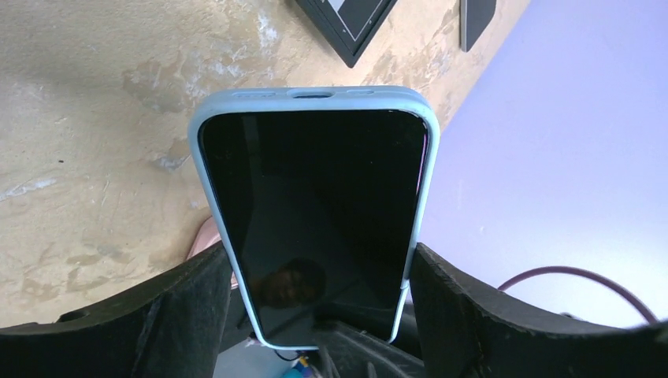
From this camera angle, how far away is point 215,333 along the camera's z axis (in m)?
0.120

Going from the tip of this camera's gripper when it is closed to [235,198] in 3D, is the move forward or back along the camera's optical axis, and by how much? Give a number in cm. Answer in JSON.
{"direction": "back", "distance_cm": 3.2}

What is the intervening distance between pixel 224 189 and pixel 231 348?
0.425 metres

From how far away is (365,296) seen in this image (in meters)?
0.151

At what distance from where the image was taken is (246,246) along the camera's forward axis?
130 mm

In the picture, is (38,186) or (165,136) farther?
(165,136)

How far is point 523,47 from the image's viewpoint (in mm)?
638

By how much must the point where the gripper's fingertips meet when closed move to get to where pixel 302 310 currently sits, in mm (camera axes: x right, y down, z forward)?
(-9, 31, 9)

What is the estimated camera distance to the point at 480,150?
0.670m

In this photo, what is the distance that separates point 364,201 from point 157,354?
0.075 m

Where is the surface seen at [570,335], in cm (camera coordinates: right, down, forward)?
(3.0, 1.9, 4.4)

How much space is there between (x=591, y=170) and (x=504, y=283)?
0.257m

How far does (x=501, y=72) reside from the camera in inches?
25.73

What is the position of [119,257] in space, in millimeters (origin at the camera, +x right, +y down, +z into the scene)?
(-147, 44, 225)

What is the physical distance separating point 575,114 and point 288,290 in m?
0.663

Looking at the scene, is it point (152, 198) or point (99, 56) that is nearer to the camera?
point (99, 56)

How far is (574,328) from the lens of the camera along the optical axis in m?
0.049

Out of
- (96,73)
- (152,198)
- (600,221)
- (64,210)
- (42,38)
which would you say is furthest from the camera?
(600,221)

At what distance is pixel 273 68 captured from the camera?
0.761ft

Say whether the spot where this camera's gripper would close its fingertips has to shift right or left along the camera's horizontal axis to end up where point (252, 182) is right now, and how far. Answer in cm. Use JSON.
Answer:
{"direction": "left", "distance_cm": 2.1}

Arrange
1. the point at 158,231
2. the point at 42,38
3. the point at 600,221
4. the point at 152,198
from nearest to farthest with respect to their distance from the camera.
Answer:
the point at 42,38
the point at 152,198
the point at 158,231
the point at 600,221

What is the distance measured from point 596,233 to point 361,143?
0.660 m

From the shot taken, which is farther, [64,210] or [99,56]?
[64,210]

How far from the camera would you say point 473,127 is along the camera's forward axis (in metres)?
0.675

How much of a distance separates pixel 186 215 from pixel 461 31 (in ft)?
1.328

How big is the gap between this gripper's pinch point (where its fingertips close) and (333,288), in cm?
1.9

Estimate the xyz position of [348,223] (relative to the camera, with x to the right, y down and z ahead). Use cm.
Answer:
(0.3, 1.2, 12.6)
